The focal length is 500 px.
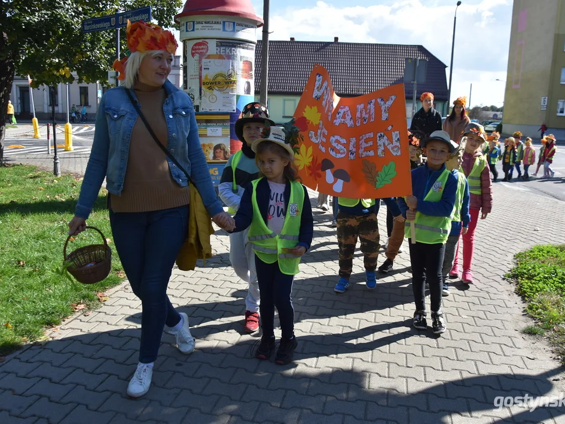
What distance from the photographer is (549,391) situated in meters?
3.45

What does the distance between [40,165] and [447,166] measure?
13623 millimetres

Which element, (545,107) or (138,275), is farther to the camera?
(545,107)

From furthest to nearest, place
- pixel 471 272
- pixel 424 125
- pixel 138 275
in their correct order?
pixel 424 125 → pixel 471 272 → pixel 138 275

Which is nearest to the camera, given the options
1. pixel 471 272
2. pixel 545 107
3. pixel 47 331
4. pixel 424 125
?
pixel 47 331

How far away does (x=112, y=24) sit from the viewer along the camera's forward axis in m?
7.68

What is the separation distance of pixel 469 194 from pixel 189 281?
3235mm

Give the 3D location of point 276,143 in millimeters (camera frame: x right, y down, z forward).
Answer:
(-44, -490, 3580)

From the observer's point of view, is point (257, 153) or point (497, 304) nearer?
point (257, 153)

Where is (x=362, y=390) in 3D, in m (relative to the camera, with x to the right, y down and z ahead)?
(0.55, 1.23, 3.41)

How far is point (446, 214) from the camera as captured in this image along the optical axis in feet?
13.9

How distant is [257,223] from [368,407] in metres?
1.46

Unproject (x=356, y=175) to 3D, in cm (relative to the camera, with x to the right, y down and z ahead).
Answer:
(66, -33, 441)

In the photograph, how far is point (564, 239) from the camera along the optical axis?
8.08 meters

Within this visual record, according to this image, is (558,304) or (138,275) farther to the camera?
(558,304)

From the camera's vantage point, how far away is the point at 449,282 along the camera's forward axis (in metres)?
5.70

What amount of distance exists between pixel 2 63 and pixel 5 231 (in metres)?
8.16

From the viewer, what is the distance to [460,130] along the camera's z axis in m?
7.32

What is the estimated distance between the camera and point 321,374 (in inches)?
142

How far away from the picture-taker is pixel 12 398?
325cm

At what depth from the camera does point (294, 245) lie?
11.9 feet

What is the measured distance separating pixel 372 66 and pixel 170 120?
4119cm

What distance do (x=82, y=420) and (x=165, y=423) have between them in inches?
19.8
